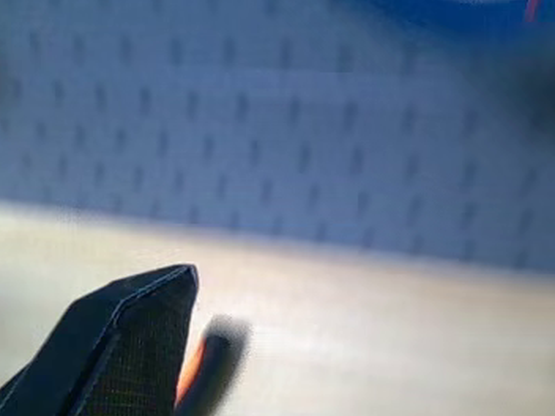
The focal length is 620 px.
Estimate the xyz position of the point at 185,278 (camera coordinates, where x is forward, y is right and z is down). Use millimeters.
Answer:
(99, -14, 11)

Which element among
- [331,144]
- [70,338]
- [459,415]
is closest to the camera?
[70,338]

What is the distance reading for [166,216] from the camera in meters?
0.35

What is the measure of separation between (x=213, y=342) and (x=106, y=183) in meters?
0.12

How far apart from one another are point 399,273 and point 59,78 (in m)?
0.18

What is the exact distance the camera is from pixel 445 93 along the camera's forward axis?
235 mm

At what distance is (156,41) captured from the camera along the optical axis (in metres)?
0.27

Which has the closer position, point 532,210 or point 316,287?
point 532,210

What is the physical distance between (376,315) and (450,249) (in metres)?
0.05

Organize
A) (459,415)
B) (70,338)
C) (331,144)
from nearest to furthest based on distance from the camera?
(70,338), (459,415), (331,144)

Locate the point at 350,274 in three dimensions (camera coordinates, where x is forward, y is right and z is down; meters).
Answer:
(0.301, 0.036, 0.033)

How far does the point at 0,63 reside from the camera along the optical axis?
310mm

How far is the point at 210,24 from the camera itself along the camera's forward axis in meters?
0.25

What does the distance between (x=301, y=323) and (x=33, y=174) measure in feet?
0.59

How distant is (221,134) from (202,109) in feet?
0.05

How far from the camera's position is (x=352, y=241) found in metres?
0.31

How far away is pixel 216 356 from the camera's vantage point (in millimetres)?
277

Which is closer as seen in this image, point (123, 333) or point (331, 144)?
point (123, 333)

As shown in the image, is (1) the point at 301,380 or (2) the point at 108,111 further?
(2) the point at 108,111

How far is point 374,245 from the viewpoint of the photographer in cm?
30.6

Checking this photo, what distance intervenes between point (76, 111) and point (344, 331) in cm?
16.7

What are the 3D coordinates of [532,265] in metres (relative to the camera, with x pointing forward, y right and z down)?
(0.277, 0.118, 0.027)

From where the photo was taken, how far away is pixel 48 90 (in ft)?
1.02
